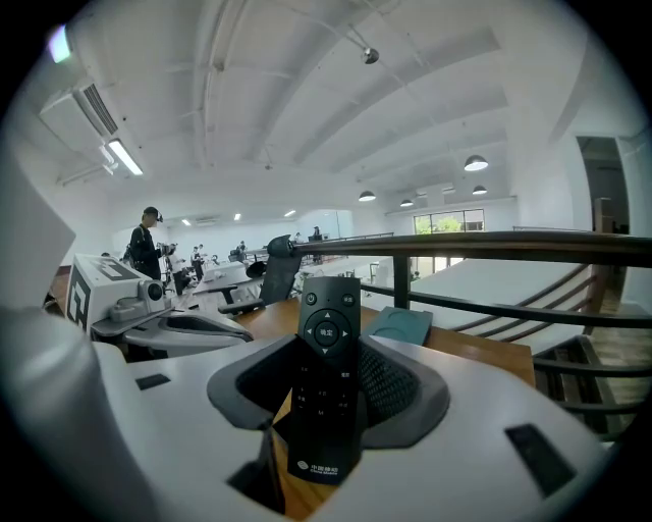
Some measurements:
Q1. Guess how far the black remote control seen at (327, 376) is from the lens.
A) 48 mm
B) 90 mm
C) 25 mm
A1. B

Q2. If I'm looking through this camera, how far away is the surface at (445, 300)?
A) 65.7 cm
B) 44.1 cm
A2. B

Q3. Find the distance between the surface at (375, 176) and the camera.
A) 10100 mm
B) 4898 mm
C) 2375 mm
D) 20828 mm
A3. B

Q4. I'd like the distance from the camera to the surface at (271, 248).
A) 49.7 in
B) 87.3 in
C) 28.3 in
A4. A

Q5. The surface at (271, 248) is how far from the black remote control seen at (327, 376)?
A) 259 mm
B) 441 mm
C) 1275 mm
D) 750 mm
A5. C

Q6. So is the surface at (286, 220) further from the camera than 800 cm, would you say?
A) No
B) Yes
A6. A

